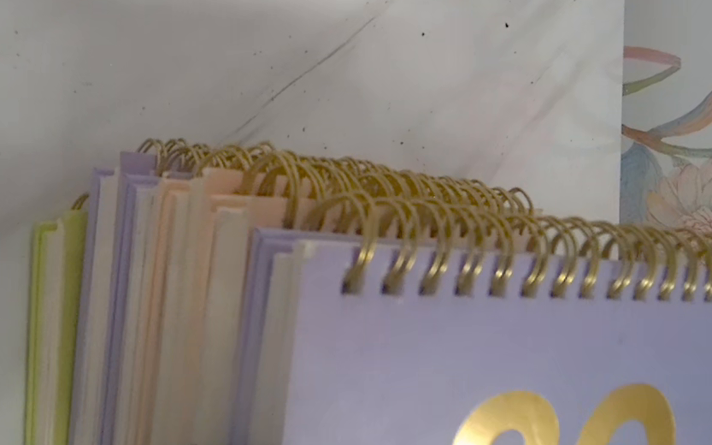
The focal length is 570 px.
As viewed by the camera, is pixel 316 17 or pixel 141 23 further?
pixel 316 17

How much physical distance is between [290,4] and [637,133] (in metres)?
0.583

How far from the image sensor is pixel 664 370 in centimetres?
14.1

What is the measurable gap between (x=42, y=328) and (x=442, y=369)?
0.298ft

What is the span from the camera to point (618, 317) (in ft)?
0.429

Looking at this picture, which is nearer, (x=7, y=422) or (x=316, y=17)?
(x=7, y=422)

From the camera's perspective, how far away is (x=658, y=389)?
14.1 centimetres

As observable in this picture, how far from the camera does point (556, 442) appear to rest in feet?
0.417

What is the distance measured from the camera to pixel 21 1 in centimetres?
12.1

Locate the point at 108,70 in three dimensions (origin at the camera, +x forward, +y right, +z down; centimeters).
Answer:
(14.5, -6.7, -3.9)

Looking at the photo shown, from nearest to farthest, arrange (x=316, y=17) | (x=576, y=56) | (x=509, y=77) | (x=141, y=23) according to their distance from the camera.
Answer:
(x=141, y=23)
(x=316, y=17)
(x=509, y=77)
(x=576, y=56)

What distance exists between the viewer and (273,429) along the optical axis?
95mm

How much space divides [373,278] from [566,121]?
17.09 inches

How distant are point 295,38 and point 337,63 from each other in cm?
2.8

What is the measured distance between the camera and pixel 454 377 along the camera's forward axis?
0.113 metres

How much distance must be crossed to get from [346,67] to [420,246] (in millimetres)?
156

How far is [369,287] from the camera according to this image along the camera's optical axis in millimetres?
99

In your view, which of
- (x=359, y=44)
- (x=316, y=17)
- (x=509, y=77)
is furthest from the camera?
(x=509, y=77)

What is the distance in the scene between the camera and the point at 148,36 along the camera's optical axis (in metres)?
0.156

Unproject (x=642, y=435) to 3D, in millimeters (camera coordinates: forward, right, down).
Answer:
(140, 53, 38)

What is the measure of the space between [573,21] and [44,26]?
0.460 metres

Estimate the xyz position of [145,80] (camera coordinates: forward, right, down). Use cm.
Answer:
(15.6, -6.1, -3.9)

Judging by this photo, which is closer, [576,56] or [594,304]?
[594,304]
